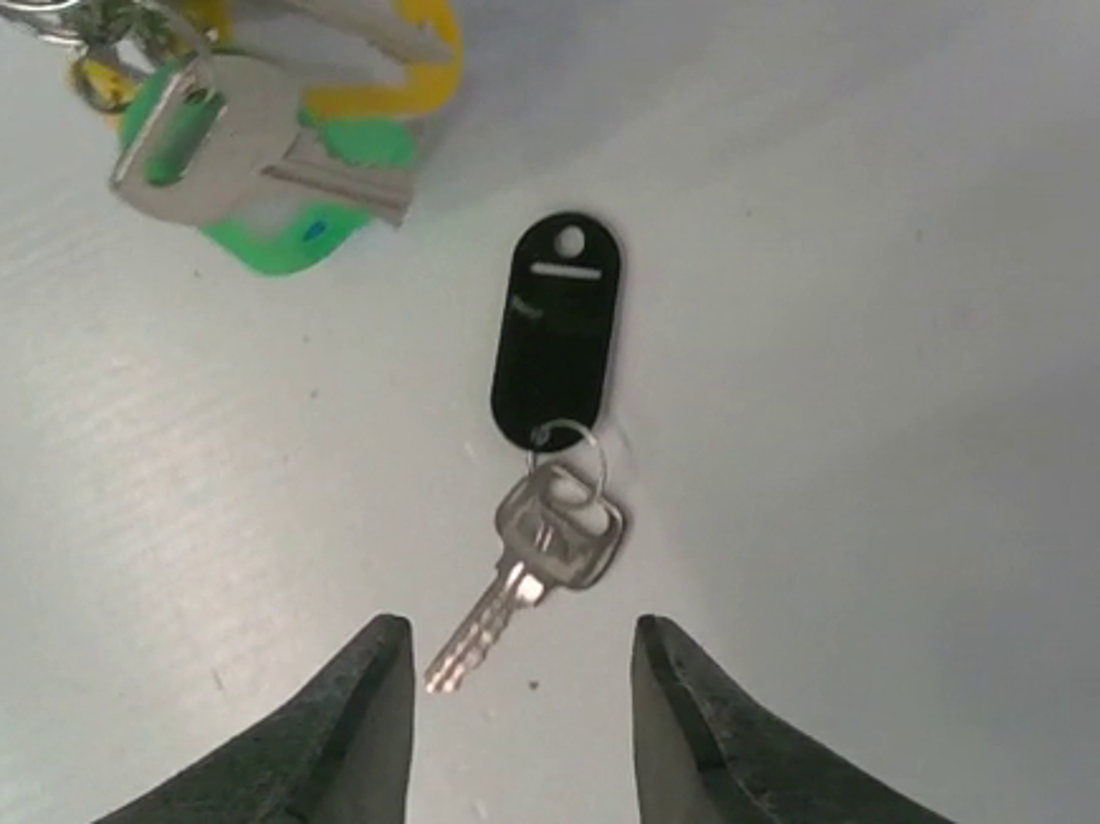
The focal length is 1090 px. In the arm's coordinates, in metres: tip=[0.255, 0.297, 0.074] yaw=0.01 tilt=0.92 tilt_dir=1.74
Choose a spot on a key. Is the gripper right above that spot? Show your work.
Key: pixel (557, 549)
Going straight down, the gripper lands at: (590, 602)
Error right in the picture ~ -0.007 m
Error up in the picture ~ 0.010 m
Picture right, in the arm's axes = (cos(yaw), sin(yaw)) = (cos(0.01), sin(0.01)) = (1.000, 0.010)
Picture up, in the arm's axes = (-sin(yaw), cos(yaw)) = (-0.010, 1.000)
Move = error right * picture right + error up * picture up = -0.007 * (1.000, 0.010) + 0.010 * (-0.010, 1.000) = (-0.007, 0.010) m
Goal = tip + move = (0.255, 0.297) + (-0.007, 0.010) = (0.248, 0.307) m
Length of the move = sqrt((-0.007)**2 + 0.010**2) = 0.012 m
Lined up (within 0.02 m)? 0.012 < 0.02, so yes
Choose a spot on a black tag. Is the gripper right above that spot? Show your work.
Black tag: pixel (565, 269)
Going straight down, the gripper lands at: (590, 602)
Error right in the picture ~ -0.005 m
Error up in the picture ~ 0.066 m
Picture right, in the arm's axes = (cos(yaw), sin(yaw)) = (cos(0.01), sin(0.01)) = (1.000, 0.010)
Picture up, in the arm's axes = (-sin(yaw), cos(yaw)) = (-0.010, 1.000)
Move = error right * picture right + error up * picture up = -0.005 * (1.000, 0.010) + 0.066 * (-0.010, 1.000) = (-0.006, 0.066) m
Goal = tip + move = (0.255, 0.297) + (-0.006, 0.066) = (0.249, 0.363) m
Length of the move = sqrt((-0.006)**2 + 0.066**2) = 0.066 m
Lined up (within 0.02 m)? 0.066 >= 0.02, so no
